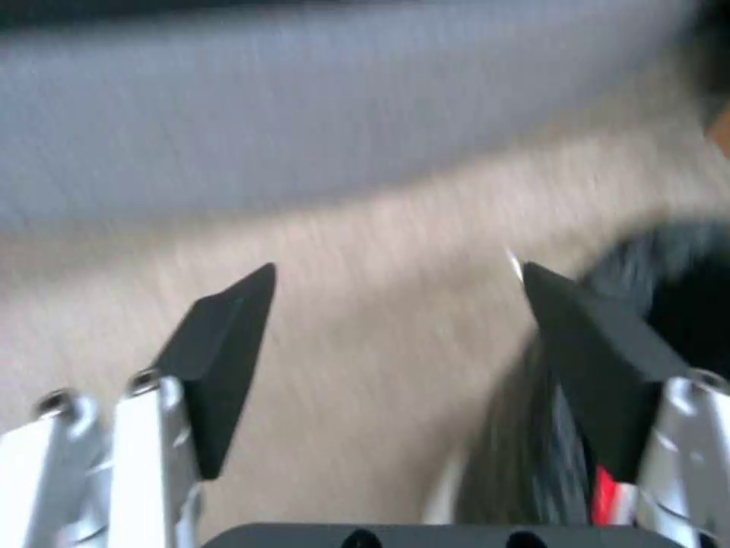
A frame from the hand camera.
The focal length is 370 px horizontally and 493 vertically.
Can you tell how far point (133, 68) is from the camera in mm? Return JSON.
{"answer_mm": 298}
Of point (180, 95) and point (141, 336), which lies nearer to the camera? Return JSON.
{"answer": "point (180, 95)"}
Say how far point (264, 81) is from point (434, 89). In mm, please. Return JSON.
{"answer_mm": 185}
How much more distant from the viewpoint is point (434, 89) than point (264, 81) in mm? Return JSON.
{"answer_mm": 73}
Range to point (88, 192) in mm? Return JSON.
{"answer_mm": 359}
